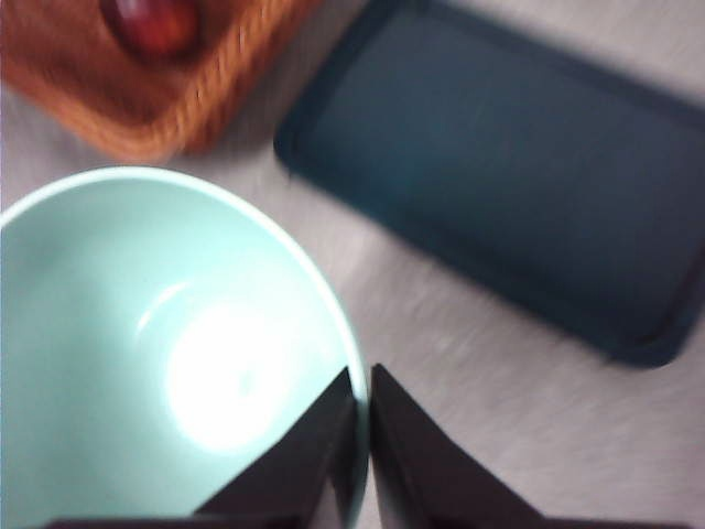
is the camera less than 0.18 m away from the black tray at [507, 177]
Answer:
no
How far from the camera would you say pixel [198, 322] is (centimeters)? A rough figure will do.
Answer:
17 cm
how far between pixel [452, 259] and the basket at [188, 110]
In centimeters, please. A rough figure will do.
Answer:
17 cm
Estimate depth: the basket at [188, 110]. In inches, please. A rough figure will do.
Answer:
11 in
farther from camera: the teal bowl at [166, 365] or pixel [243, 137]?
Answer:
pixel [243, 137]
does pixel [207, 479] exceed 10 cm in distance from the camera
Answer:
yes
